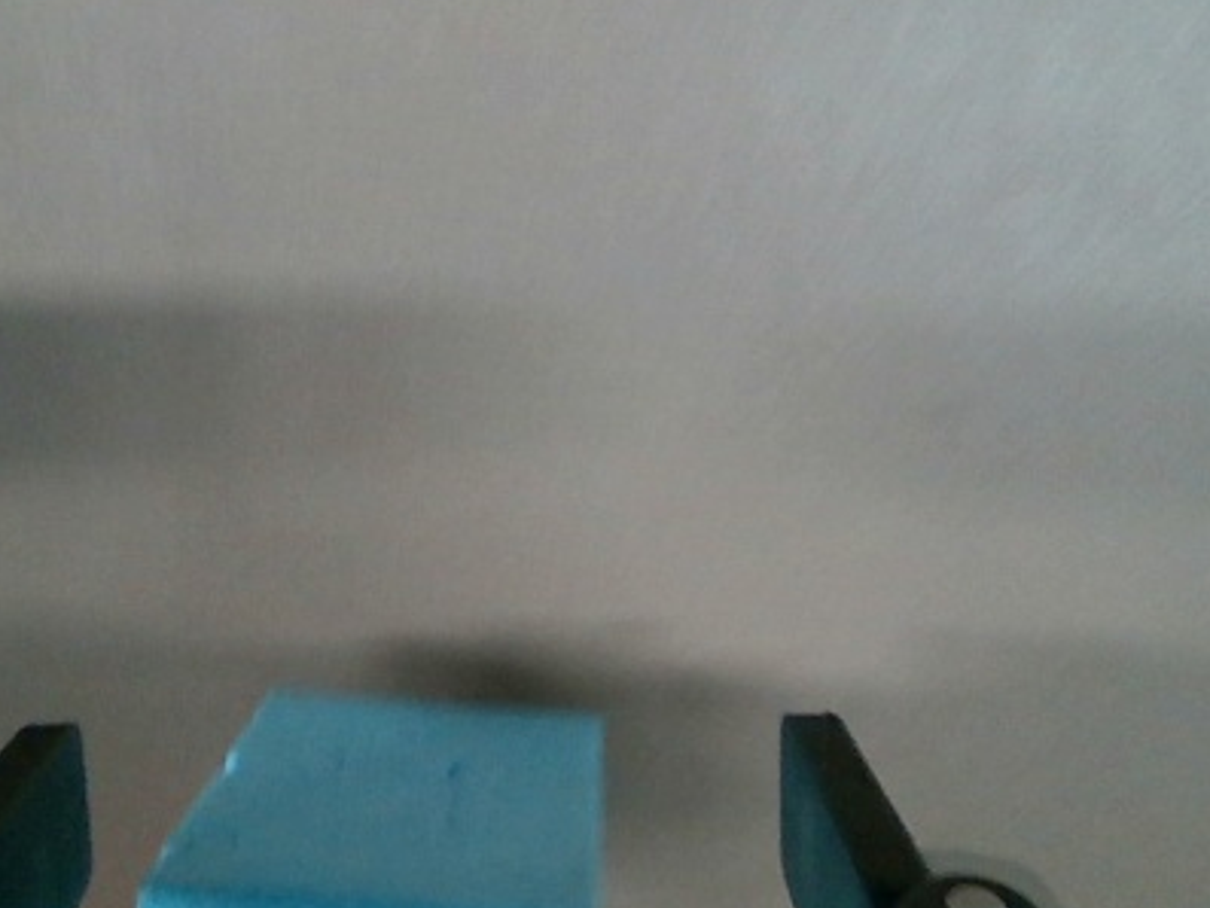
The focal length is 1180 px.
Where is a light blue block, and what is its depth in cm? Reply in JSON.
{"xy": [379, 863], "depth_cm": 15.1}
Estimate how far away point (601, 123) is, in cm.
20.2
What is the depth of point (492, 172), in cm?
20.3
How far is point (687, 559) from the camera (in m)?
0.206
